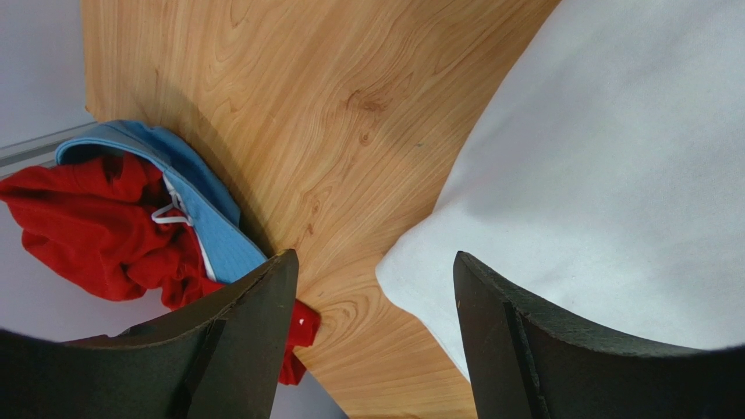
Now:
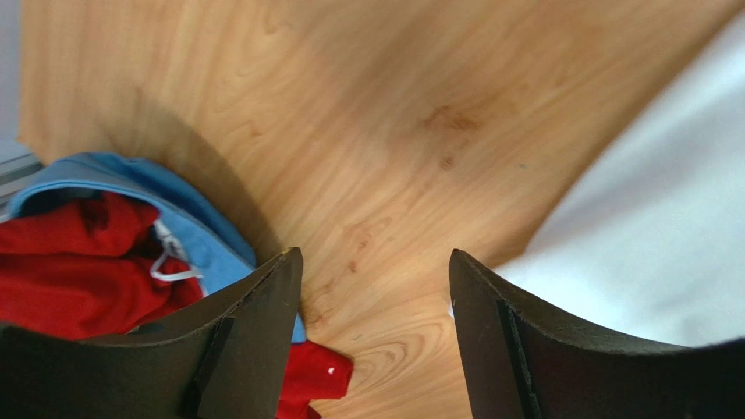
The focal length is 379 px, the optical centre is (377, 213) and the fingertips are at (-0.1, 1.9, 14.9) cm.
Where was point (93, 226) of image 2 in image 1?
[112, 176]
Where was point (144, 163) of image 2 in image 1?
[160, 131]
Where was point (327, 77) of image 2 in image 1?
[275, 64]
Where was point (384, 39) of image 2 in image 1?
[309, 32]
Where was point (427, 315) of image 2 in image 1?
[368, 277]
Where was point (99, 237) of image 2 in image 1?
[115, 185]
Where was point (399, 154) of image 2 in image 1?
[331, 131]
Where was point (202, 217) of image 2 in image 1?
[199, 178]
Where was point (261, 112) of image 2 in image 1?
[235, 91]
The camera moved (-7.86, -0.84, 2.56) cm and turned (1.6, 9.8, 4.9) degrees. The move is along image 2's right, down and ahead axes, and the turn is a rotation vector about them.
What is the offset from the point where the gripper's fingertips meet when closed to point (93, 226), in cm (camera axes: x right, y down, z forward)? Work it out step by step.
Same point in image 1: (112, 176)
Lens distortion: small
Without the rotation = (112, 176) rotated by (-1.6, -9.8, -4.9) degrees = (0, 211)
Shift in x = 0 - 93 = -93 px
Pixels from centre = 0 - 377 = -377 px
Depth = (focal length * move right - pixels from centre * move ahead) / shift = (379 * (-7.86) - (-377) * 2.56) / (-93) = (-2978.94 - (-965.12)) / (-93) = -2013.82 / (-93) = 21.7 cm
Right of the camera: about -16.5 cm
Down from the camera: about 0.8 cm
Offset = (right, down, depth) - fingertips = (-16.5, 0.8, 21.7) - (-0.1, 1.9, 14.9) = (-16.4, -1.1, 6.8) cm
Would closing now pinch that exact spot? no
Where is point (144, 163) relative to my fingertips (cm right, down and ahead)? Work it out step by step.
Same point in image 1: (160, 131)
Lens distortion: small
Without the rotation = (160, 131) rotated by (-1.6, -9.8, -4.9) degrees = (58, 156)
Shift in x = 58 - 144 = -86 px
Pixels from centre = 58 - 377 = -319 px
Depth = (focal length * move right - pixels from centre * move ahead) / shift = (379 * (-7.86) - (-319) * 2.56) / (-86) = (-2978.94 - (-816.64)) / (-86) = -2162.3 / (-86) = 25.1 cm
Right of the camera: about -15.6 cm
Down from the camera: about -3.3 cm
Offset = (right, down, depth) - fingertips = (-15.6, -3.3, 25.1) - (-0.1, 1.9, 14.9) = (-15.5, -5.2, 10.2) cm
Would closing now pinch that exact spot? no
